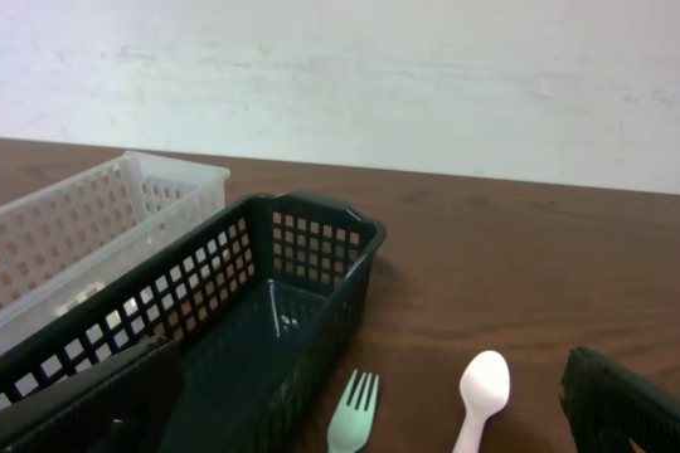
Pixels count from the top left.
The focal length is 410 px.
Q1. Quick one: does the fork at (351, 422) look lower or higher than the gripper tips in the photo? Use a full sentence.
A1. The fork at (351, 422) is lower in the photo.

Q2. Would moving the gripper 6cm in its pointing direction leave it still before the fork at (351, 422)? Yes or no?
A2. yes

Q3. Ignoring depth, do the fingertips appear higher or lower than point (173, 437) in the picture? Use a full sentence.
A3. The fingertips are higher in the picture.

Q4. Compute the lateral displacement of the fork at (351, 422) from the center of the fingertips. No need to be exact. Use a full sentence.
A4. To be in line with the fork at (351, 422), the fingertips should slide 1cm to the left.

